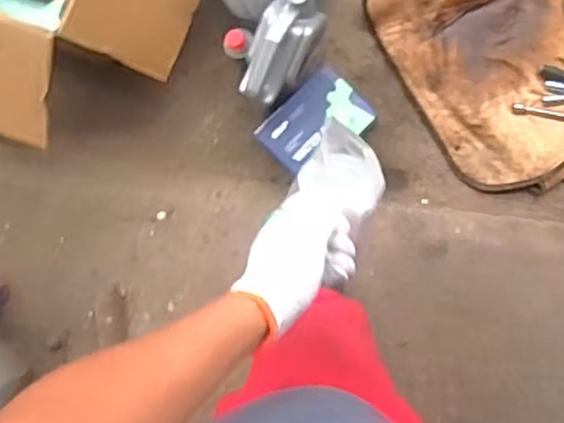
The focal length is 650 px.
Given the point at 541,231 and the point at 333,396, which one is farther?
the point at 541,231

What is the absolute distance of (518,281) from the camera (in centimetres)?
139.1

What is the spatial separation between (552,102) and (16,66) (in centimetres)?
107.4

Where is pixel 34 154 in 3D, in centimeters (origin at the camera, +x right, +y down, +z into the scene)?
(-49.9, -12.2, 147.8)

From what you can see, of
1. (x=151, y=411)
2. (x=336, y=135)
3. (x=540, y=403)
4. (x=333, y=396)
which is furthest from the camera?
(x=540, y=403)

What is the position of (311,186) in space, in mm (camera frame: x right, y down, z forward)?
(49, -38, 979)

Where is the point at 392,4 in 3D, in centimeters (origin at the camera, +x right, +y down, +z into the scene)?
(24.5, -45.5, 139.7)

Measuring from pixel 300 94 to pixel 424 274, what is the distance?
1.523ft

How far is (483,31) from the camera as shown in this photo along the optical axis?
1.423 meters

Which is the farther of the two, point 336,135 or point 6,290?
point 6,290

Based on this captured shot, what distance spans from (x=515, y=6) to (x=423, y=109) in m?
0.324

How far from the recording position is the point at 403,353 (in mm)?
1398

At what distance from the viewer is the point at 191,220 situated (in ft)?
4.839

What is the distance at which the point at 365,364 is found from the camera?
0.764 meters

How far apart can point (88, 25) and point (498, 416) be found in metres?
1.143

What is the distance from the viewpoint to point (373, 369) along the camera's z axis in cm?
77.4

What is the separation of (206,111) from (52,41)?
0.376m

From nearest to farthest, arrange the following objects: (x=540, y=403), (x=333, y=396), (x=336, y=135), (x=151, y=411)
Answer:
(x=151, y=411) → (x=333, y=396) → (x=336, y=135) → (x=540, y=403)

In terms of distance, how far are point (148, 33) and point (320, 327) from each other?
776mm

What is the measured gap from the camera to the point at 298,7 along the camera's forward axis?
3.921ft

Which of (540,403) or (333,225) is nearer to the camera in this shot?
(333,225)

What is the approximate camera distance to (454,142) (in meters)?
1.438

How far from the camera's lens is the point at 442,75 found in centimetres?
142.5
